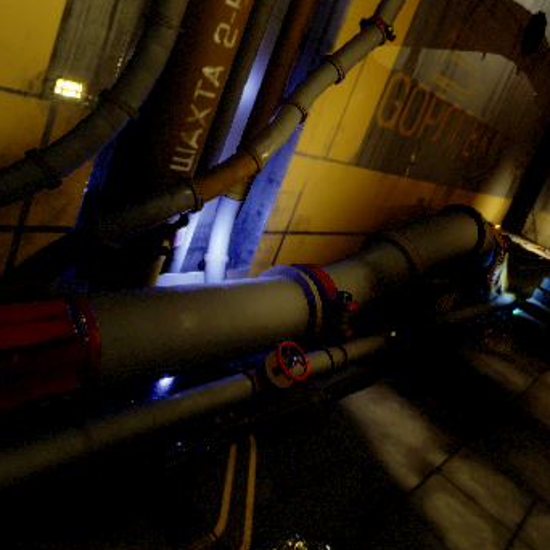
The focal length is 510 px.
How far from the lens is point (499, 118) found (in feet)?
32.3

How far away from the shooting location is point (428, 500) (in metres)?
4.50

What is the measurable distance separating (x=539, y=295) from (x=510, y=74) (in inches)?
173

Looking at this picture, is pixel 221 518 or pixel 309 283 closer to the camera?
pixel 221 518

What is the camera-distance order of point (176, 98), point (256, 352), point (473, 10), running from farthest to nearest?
point (473, 10), point (256, 352), point (176, 98)

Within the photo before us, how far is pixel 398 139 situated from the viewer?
747cm

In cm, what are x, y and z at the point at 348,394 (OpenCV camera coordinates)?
(77, 117, 548)

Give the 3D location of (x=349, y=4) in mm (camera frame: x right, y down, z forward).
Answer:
(836, -3035, 5298)

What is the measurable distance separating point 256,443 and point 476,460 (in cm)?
235

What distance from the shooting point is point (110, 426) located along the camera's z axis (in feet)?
11.7

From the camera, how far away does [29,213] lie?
4141 mm

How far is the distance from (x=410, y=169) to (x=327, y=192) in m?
2.16

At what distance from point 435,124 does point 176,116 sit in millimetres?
5252

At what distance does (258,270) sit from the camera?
262 inches

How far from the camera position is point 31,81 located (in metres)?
3.59

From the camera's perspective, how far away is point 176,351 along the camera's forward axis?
13.8 ft

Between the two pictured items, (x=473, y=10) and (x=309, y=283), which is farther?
(x=473, y=10)

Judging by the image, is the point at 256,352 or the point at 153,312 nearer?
the point at 153,312

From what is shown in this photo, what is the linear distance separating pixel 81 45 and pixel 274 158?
2.86m

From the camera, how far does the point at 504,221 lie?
13.3 meters

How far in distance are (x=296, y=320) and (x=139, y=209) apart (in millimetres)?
2042

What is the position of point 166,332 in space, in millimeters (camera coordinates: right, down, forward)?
(-816, 396, 4121)

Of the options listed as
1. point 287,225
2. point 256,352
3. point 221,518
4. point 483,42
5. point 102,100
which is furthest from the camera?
point 483,42
